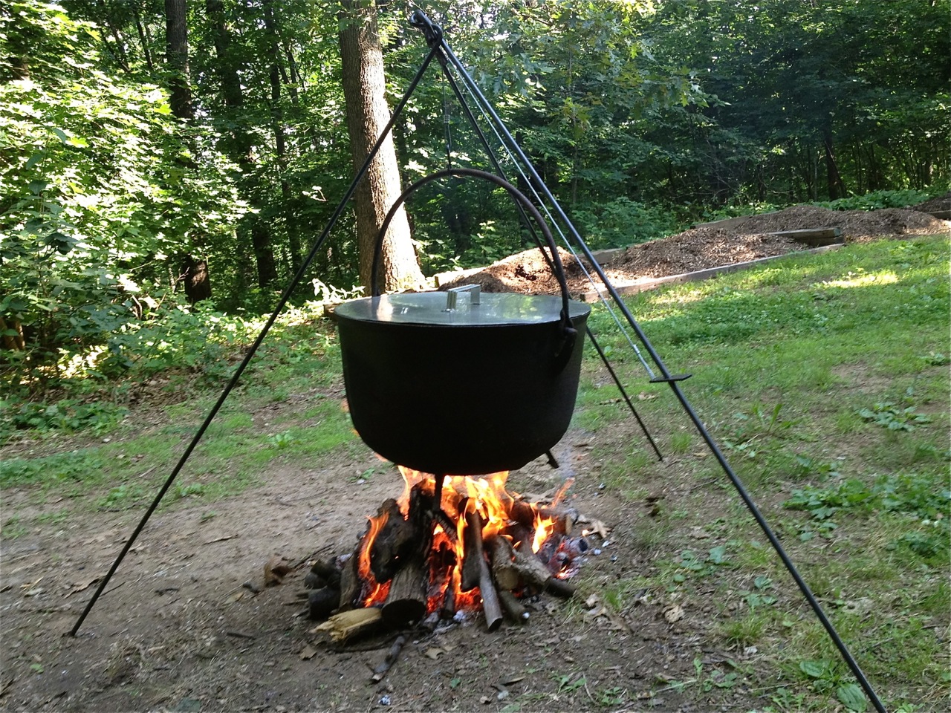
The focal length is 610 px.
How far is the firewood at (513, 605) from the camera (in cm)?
227.3
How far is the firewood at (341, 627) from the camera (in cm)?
223.0
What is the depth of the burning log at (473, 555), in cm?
245.5
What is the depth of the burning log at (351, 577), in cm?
242.8
